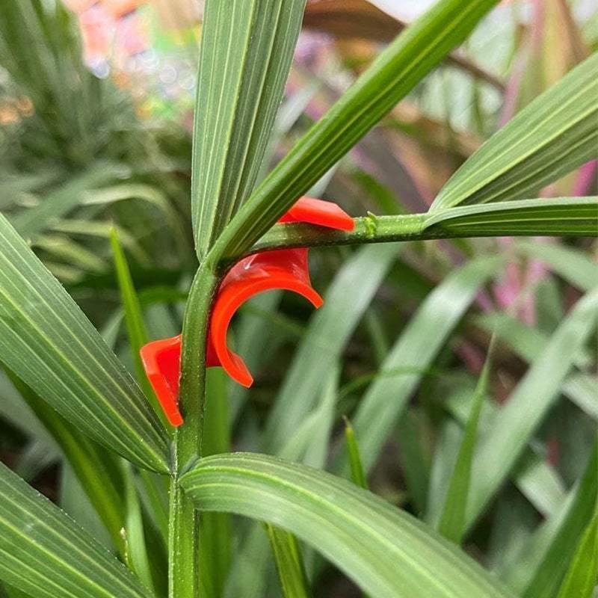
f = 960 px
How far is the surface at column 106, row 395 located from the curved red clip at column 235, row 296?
0.022 meters
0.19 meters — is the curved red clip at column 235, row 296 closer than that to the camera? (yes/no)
yes
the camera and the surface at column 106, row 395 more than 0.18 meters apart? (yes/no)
no
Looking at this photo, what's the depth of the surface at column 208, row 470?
0.129 meters
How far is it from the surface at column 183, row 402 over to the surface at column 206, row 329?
0.011 meters
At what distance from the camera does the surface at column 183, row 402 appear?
0.134 meters
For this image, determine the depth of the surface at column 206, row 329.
0.131 meters
